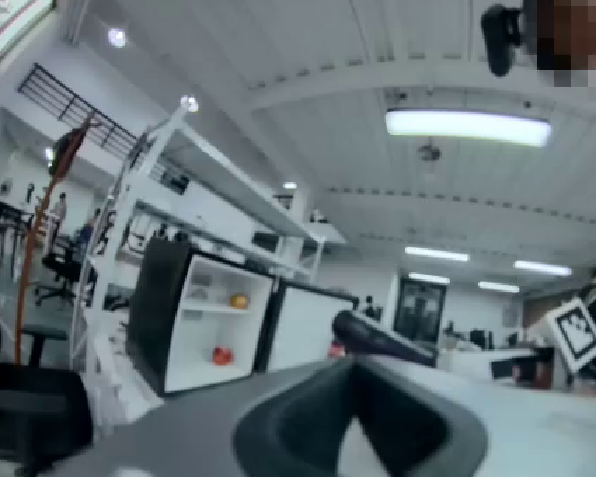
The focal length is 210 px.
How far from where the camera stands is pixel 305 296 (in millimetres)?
895

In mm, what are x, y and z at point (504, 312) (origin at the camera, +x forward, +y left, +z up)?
(3990, -5775, -2115)

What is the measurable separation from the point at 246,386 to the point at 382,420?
0.062 metres

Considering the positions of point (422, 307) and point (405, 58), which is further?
point (422, 307)

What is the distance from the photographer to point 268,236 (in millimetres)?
4871

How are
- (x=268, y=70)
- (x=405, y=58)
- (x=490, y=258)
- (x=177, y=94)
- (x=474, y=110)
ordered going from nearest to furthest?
(x=474, y=110) < (x=405, y=58) < (x=268, y=70) < (x=490, y=258) < (x=177, y=94)

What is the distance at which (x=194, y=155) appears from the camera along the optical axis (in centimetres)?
132.3

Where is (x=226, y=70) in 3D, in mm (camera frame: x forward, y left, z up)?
(1680, 716, 1502)

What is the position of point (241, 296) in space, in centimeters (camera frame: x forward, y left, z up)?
(87.0, 23.7, -23.7)

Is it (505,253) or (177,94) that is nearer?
(505,253)

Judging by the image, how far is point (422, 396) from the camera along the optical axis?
5.4 centimetres

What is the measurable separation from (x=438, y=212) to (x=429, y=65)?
2.233 meters

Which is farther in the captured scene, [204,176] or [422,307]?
[422,307]

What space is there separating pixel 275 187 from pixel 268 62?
4491mm

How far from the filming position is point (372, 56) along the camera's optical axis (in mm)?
1210

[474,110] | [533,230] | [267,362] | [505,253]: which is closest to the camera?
[267,362]

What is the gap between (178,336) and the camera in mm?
766

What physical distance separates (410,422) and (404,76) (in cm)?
172.3

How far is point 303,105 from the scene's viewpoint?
75.95 inches

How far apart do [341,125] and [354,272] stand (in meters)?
4.130

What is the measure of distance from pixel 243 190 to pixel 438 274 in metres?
5.468

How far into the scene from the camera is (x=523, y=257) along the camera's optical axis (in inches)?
110.77

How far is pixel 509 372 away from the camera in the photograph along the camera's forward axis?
108 millimetres
